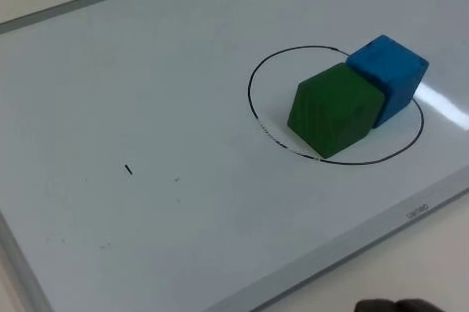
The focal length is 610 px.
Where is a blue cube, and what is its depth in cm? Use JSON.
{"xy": [387, 66], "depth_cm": 50.8}
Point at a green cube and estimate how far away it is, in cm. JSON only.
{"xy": [337, 105], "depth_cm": 48.0}
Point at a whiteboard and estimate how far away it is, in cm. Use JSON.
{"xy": [148, 216], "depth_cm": 47.3}
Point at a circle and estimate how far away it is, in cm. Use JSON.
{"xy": [412, 140], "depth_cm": 52.7}
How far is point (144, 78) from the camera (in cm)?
57.8
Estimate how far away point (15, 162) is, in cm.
50.9
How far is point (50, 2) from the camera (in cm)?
66.6
